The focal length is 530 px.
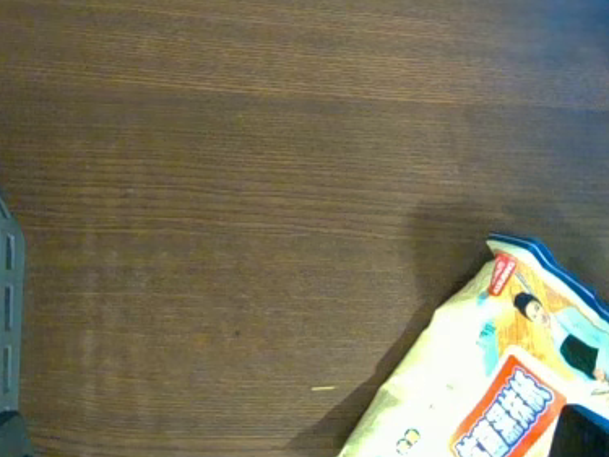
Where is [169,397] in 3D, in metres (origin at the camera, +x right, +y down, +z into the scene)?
(-0.095, 0.119, 0.363)

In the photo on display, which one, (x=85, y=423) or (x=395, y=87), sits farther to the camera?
(x=395, y=87)

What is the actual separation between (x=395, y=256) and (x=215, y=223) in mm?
133

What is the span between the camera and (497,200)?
39.8 centimetres

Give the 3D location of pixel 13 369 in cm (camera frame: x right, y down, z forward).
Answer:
(-19.6, 9.5, 34.6)

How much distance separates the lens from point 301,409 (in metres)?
0.368

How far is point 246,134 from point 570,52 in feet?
0.855

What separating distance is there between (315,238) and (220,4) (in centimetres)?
19.1

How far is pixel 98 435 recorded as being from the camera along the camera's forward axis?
1.168 ft

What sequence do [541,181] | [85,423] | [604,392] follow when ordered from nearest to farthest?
1. [604,392]
2. [85,423]
3. [541,181]

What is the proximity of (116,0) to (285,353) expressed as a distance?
0.290 metres

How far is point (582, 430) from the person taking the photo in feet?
0.270

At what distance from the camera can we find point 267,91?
0.397m

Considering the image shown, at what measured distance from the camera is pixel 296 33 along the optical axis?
40.5cm

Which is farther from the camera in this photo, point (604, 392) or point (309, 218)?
point (309, 218)

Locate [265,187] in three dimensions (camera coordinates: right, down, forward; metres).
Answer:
(-0.029, -0.029, 0.388)

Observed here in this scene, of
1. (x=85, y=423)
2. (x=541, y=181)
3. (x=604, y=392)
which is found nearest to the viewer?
(x=604, y=392)

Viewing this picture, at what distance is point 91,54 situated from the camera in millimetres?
392

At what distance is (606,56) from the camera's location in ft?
1.375

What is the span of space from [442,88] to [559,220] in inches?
5.23

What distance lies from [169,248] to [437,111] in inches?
8.81

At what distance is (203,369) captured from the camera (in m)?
0.367
